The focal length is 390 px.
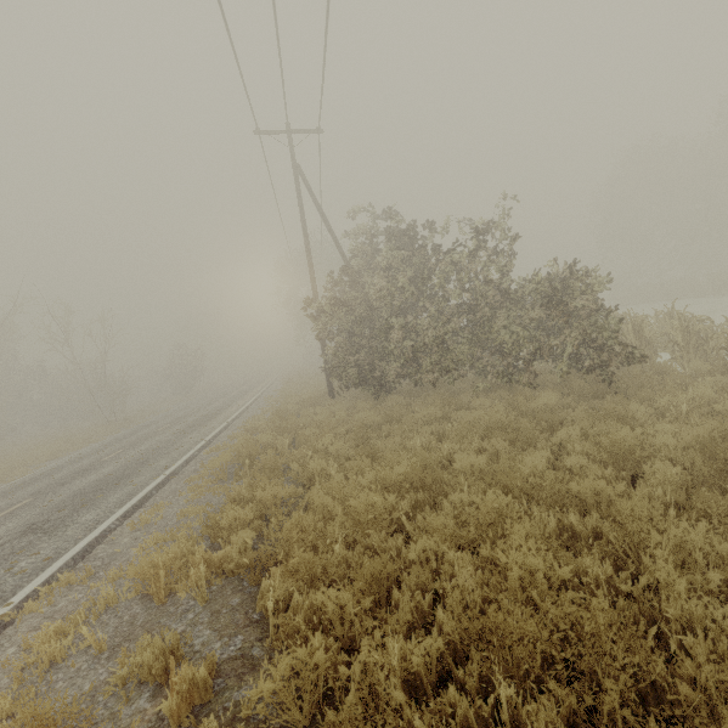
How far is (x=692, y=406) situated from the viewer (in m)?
6.84

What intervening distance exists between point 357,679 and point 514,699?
1151 mm

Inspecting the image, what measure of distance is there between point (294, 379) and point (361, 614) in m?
28.0

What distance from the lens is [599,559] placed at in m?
3.77

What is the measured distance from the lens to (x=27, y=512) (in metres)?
9.33

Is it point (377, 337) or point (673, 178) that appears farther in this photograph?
point (673, 178)

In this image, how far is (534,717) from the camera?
7.64ft

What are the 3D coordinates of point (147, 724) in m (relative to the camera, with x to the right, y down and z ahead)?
(-1.73, 2.89, 3.14)

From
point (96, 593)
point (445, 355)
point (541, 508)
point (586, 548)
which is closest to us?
point (586, 548)

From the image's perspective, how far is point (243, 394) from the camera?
29348 mm

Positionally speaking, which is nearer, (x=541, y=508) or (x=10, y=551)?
(x=541, y=508)

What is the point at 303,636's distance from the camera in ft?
12.1

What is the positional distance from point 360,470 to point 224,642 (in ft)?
12.5

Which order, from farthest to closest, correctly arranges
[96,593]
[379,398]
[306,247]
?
[306,247] → [379,398] → [96,593]

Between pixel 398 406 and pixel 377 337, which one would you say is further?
pixel 377 337

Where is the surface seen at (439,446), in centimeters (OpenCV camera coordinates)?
(151, 165, 772)

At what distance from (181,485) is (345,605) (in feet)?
24.2

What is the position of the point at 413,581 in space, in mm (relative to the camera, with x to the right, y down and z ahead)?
(516, 2233, 3973)

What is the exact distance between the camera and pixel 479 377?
42.6ft

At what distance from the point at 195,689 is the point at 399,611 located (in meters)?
1.79

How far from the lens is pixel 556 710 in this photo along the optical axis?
2398 mm

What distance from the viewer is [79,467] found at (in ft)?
45.1
